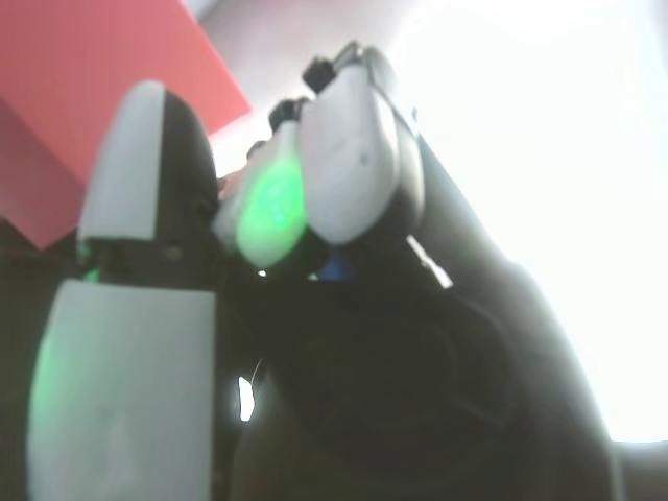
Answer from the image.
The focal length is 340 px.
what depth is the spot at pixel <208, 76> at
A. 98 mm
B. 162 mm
B.
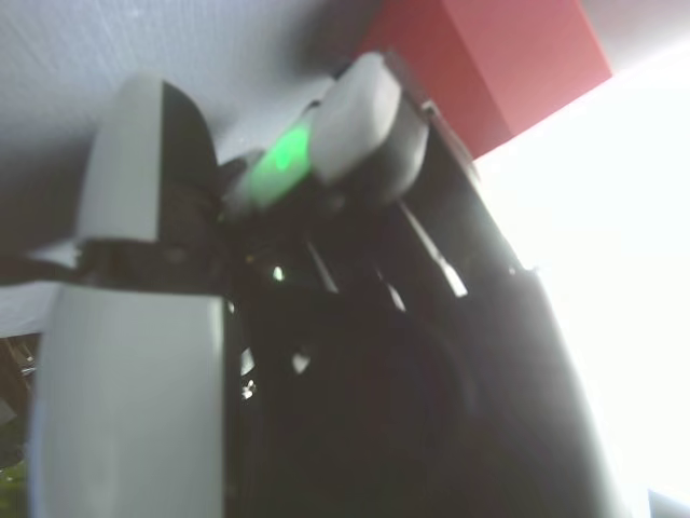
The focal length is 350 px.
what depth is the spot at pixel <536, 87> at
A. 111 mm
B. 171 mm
B.
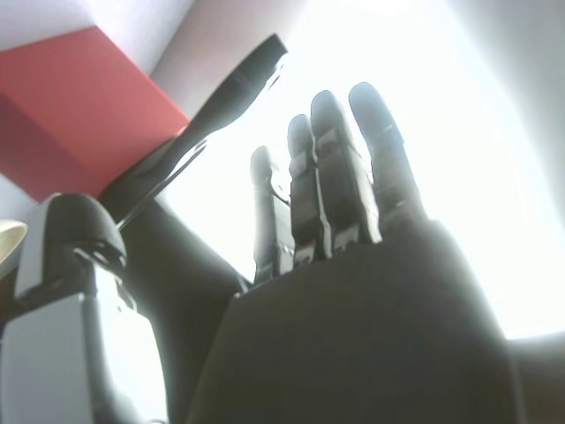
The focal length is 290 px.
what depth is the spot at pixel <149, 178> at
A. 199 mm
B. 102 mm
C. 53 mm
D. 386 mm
A.
